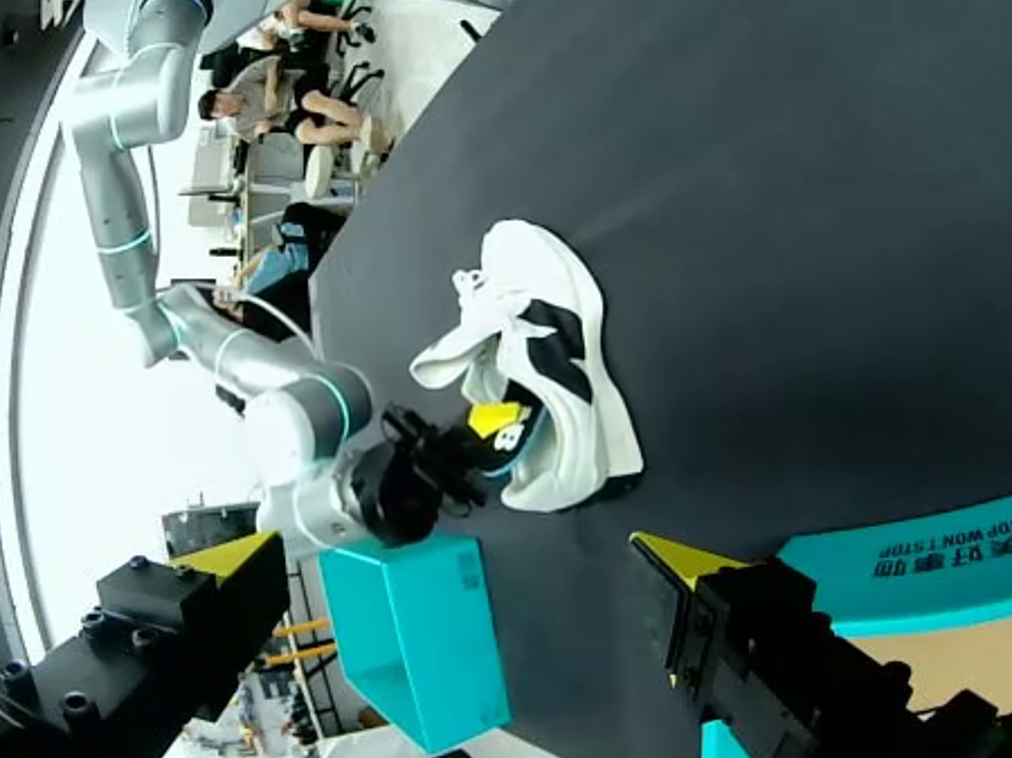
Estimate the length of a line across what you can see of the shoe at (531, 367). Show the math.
Real size ≈ 23.6 cm
Endpoints: (464, 273), (611, 477)
Size in the image = sqrt((611 - 464)^2 + (477 - 273)^2) = 251 px
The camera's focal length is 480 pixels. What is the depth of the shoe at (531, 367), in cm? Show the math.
Depth = focal length * real size / size in the image = 480 * 23.6 / 251 = 45.1 cm
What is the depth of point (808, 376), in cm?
26.2
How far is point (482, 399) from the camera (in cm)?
42.2
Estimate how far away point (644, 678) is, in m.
0.370
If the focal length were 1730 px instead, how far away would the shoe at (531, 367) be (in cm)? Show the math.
Depth = focal length * real size / size in the image = 1730 * 23.6 / 251 = 162.7 cm
